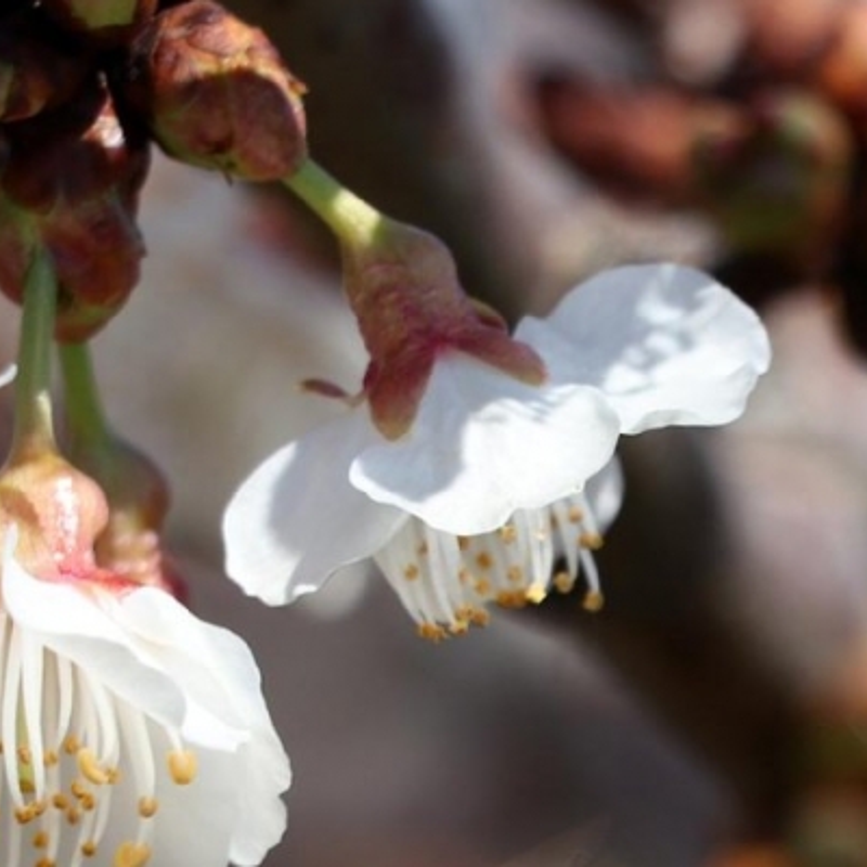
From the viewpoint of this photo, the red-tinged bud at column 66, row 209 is 15.0 cm away.
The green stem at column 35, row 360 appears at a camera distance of 15.0 cm.
